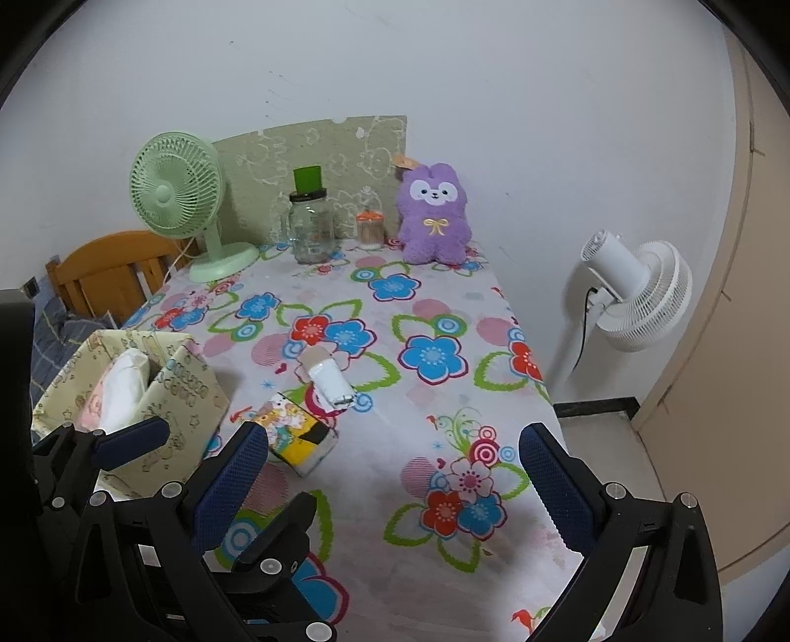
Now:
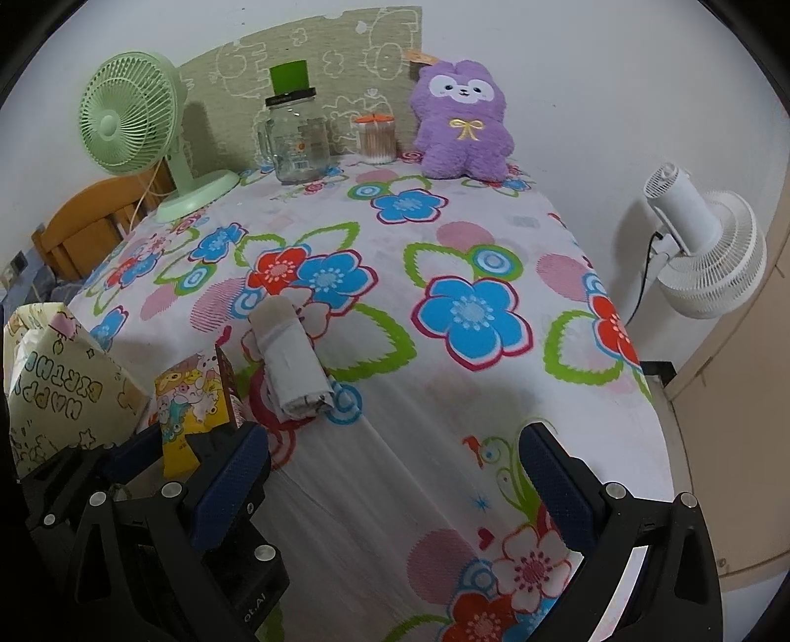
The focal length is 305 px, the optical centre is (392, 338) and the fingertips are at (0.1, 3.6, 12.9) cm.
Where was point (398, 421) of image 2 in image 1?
[392, 409]
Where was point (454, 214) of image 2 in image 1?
[424, 293]
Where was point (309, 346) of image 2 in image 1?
[341, 374]
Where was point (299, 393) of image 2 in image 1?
[339, 395]
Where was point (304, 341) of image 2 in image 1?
[338, 370]
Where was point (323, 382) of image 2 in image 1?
[351, 391]
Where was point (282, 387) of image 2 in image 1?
[328, 394]
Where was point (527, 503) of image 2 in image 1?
[462, 446]
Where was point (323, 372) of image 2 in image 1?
[350, 387]
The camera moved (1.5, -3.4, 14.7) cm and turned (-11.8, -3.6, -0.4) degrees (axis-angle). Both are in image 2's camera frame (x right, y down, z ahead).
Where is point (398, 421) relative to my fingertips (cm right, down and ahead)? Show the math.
In image 1: (392, 409)
Lens distortion: small
With the camera's turn undone = (392, 409) rotated by (11.8, 3.6, 0.4) degrees = (411, 345)
Shift in y = 345 - 421 = -76 px
Pixels from centre = 345 - 338 = 7 px
Depth = (focal length * move down - pixels from centre * move ahead) / shift = (305 * (-3.4) - 7 * 14.7) / (-76) = (-1037 - 102.9) / (-76) = -1139.9 / (-76) = 15.0 cm
Right of the camera = (x - centre x) * depth / focal length = (398 - 392) * 15.0 / 305 = 0.3 cm
Down from the camera = (y - centre y) * depth / focal length = (421 - 338) * 15.0 / 305 = 4.1 cm
Offset = (right, down, depth) - fingertips = (0.3, 4.1, 15.0) - (0.1, 3.6, 12.9) = (0.2, 0.5, 2.1) cm
Between the fingers? no
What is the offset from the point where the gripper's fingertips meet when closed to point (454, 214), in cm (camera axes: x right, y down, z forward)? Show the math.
In image 1: (424, 293)
Lens distortion: too large to triangulate
Depth ≈ 29.1 cm
Right of the camera ≈ 6.3 cm
Down from the camera ≈ -12.8 cm
Offset = (right, down, depth) - fingertips = (6.3, -12.8, 29.1) - (0.1, 3.6, 12.9) = (6.2, -16.4, 16.2) cm
Between the fingers? no
